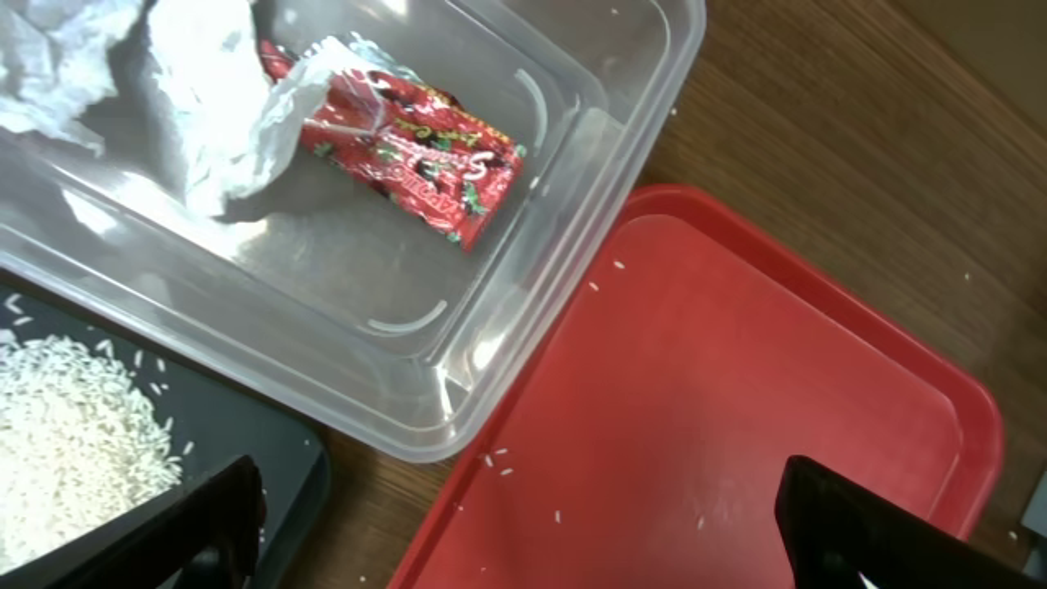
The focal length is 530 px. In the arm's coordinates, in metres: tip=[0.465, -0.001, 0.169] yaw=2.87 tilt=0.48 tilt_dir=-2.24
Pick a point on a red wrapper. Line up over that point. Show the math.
Red wrapper: at (395, 130)
Spot straight below the gripper: (474, 396)
Gap right in the picture ≈ -0.029 m
Gap up in the picture ≈ 0.103 m
Picture right, in the arm's axes = (cos(yaw), sin(yaw)) = (cos(2.87), sin(2.87)) = (-0.963, 0.268)
Picture up, in the arm's axes = (-sin(yaw), cos(yaw)) = (-0.268, -0.963)
Move = gap right × picture right + gap up × picture up = -0.029 × (-0.963, 0.268) + 0.103 × (-0.268, -0.963) = (0.000, -0.107) m
New position = tip + move = (0.465, -0.001) + (0.000, -0.107) = (0.465, -0.108) m
Distance to move = √(0.000² + (-0.107)²) = 0.107 m
Lined up already (within 0.02 m)? 0.107 ≥ 0.02, so no
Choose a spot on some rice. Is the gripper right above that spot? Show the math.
Rice: at (85, 444)
Spot straight below the gripper: (474, 396)
Gap right in the picture ≈ -0.164 m
Gap up in the picture ≈ -0.038 m
Picture right, in the arm's axes = (cos(yaw), sin(yaw)) = (cos(2.87), sin(2.87)) = (-0.963, 0.268)
Picture up, in the arm's axes = (-sin(yaw), cos(yaw)) = (-0.268, -0.963)
Move = gap right × picture right + gap up × picture up = -0.164 × (-0.963, 0.268) + (-0.038) × (-0.268, -0.963) = (0.168, -0.007) m
New position = tip + move = (0.465, -0.001) + (0.168, -0.007) = (0.633, -0.008) m
Distance to move = √(0.168² + (-0.007)²) = 0.168 m
Lined up (within 0.02 m)? 0.168 ≥ 0.02, so no
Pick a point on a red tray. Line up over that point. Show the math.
Red tray: at (717, 367)
Spot straight below the gripper: (474, 396)
Gap right in the picture ≈ 0.147 m
Gap up in the picture ≈ -0.008 m (as if seen from straight overhead; perspective puts the point's pixel above the landing spot)
Picture right, in the arm's axes = (cos(yaw), sin(yaw)) = (cos(2.87), sin(2.87)) = (-0.963, 0.268)
Picture up, in the arm's axes = (-sin(yaw), cos(yaw)) = (-0.268, -0.963)
Move = gap right × picture right + gap up × picture up = 0.147 × (-0.963, 0.268) + (-0.008) × (-0.268, -0.963) = (-0.139, 0.047) m
New position = tip + move = (0.465, -0.001) + (-0.139, 0.047) = (0.326, 0.046) m
Distance to move = √((-0.139)² + 0.047²) = 0.147 m
Lined up already (within 0.02 m)? 0.147 ≥ 0.02, so no
